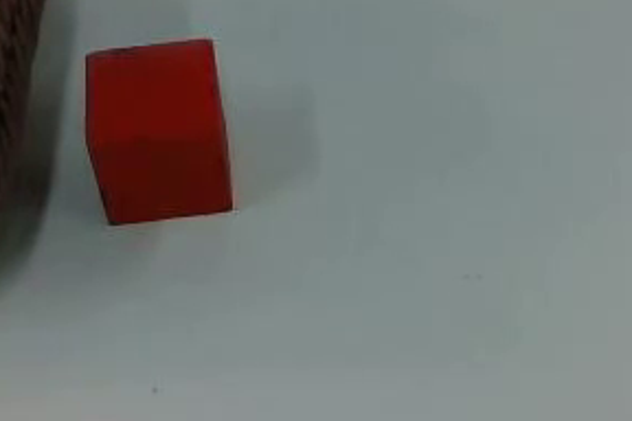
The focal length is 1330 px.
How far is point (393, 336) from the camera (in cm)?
47.7
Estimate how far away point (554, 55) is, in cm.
56.6
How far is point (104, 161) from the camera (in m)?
0.488
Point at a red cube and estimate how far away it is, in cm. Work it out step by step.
Pixel: (159, 150)
Endpoints: (146, 48), (166, 218)
Apparent span = √((166 - 146)² + (218 - 48)²) = 171 px
Physical span ≈ 6.5 cm
Distance = focal length × physical span / apparent span = 1330 × 6.5 / 171 = 50.6 cm
